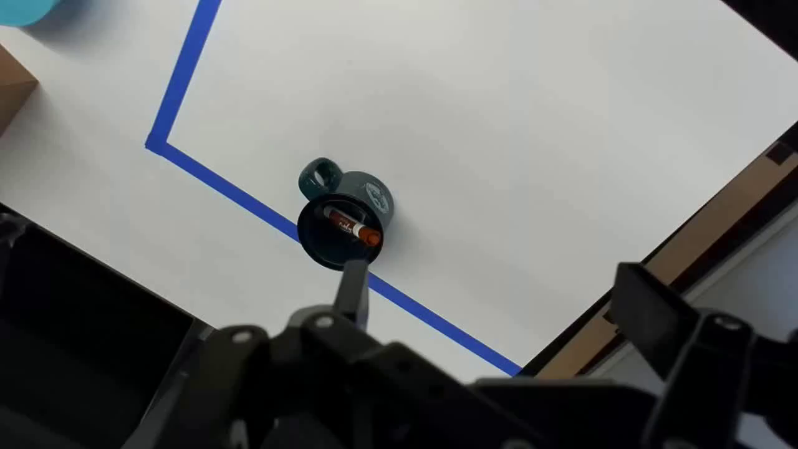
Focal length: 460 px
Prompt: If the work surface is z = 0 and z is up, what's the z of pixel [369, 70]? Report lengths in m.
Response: Measured up from the work surface, pixel [369, 70] is at 0.000 meters.

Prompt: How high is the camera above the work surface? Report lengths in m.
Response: The camera is 0.553 meters above the work surface.

